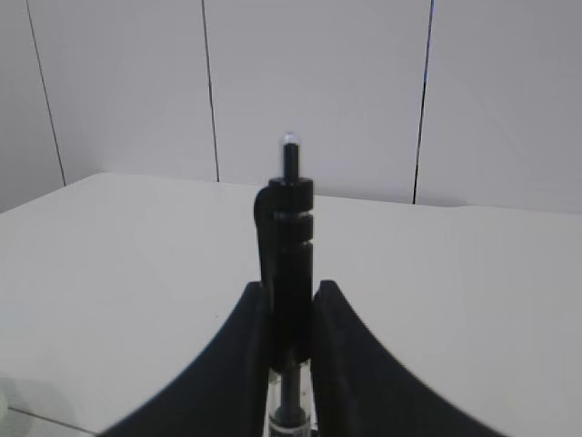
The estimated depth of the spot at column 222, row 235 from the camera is 71.5 centimeters.
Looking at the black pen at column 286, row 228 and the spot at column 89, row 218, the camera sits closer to the black pen at column 286, row 228.
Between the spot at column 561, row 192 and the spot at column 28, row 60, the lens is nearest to the spot at column 561, row 192.
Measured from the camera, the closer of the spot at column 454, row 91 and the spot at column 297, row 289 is the spot at column 297, row 289.
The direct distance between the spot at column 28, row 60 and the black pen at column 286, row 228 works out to 111.5 centimeters.
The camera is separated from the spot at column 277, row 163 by 89.5 centimeters.
